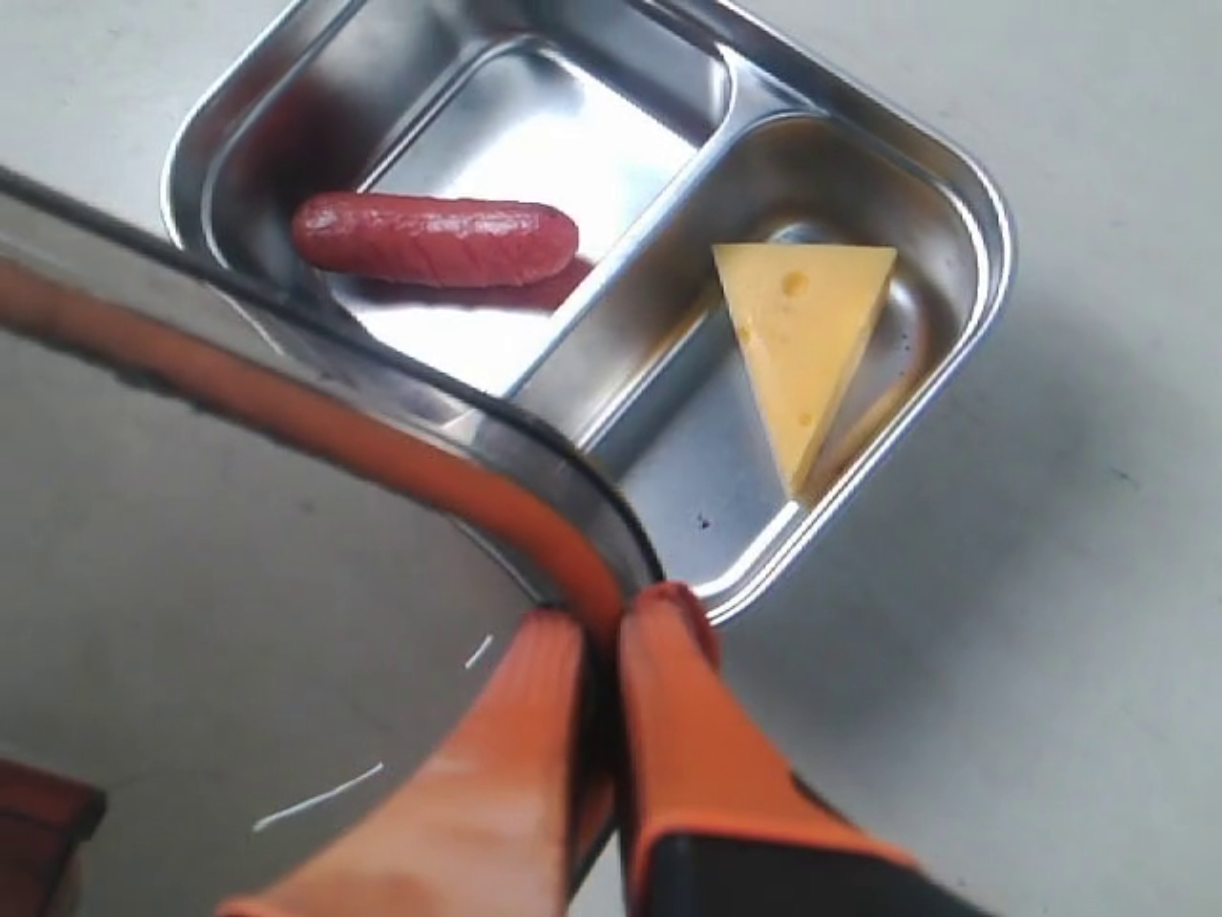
Q1. If objects are stored in an array ordered by image column, with index 0 at the left, which gets index 0: the yellow cheese or the red sausage?
1: the red sausage
2: the yellow cheese
A1. 1

Q2. If only the left half of the picture were blacked out, would the yellow cheese be mostly blacked out too?
1: no
2: yes
A2. 1

